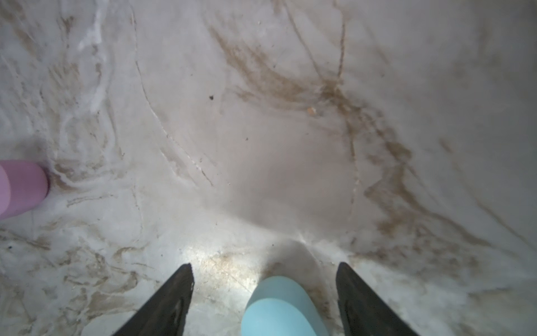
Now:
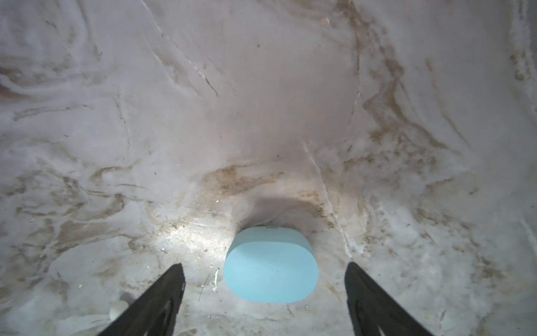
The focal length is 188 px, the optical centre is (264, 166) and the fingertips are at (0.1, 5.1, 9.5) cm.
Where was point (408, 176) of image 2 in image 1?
[438, 280]
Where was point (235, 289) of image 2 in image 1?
out of view
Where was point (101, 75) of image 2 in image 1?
[123, 171]
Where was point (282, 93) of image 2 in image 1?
[273, 182]
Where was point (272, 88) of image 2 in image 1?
[262, 178]
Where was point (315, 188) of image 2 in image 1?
[317, 284]
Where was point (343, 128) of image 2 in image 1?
[342, 218]
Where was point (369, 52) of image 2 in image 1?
[364, 137]
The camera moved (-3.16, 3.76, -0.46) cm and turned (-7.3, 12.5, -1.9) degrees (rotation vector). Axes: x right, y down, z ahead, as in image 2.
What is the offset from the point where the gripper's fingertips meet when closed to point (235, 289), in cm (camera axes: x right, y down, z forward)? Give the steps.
Same point in image 1: out of view, so can't triangulate
Estimated depth ≈ 11.7 cm
Right of the camera ≈ -1.8 cm
Down from the camera ≈ 7.1 cm
From the fingertips = (right, down, depth) - fingertips = (-1.8, 7.1, 11.7) - (0.1, 5.1, 9.5) = (-1.9, 2.0, 2.2) cm
Would the fingertips close on that exact spot? no
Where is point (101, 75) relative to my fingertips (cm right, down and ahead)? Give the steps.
Same point in image 1: (123, 171)
Lens distortion: small, but non-square pixels can throw off triangulation
Estimated depth ≈ 12.1 cm
Right of the camera ≈ -10.6 cm
Down from the camera ≈ -5.5 cm
From the fingertips = (right, down, depth) - fingertips = (-10.6, -5.5, 12.1) - (0.1, 5.1, 9.5) = (-10.7, -10.6, 2.6) cm
Would the fingertips close on that exact spot? no
